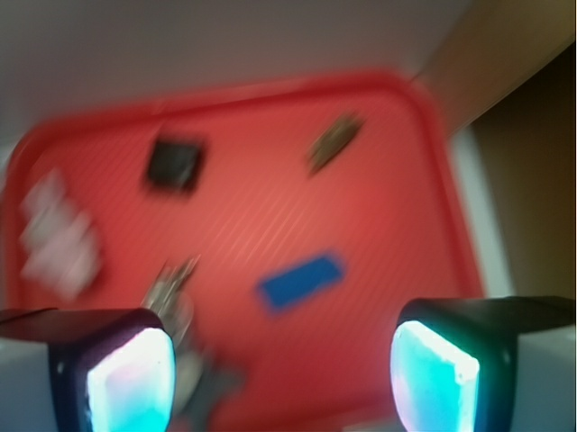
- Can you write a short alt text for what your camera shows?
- A blurry view down into a tray of scattered small items, with glowing gripper fingers at the lower corners.
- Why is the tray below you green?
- The tray isn't green; it is red.
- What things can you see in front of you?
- red tray, blue block, dark block, brown piece, whitish object, silvery and grey items
- Tell me the distance from the viewpoint to the tray at (379, 226). Tell me briefly.
- The camera depth at the tray at (379, 226) is 26.6 centimetres.
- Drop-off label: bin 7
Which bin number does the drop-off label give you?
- bin 7
- Is the wood chip at (334, 140) more in the foreground than the point at (299, 402)? (Y/N)
- N
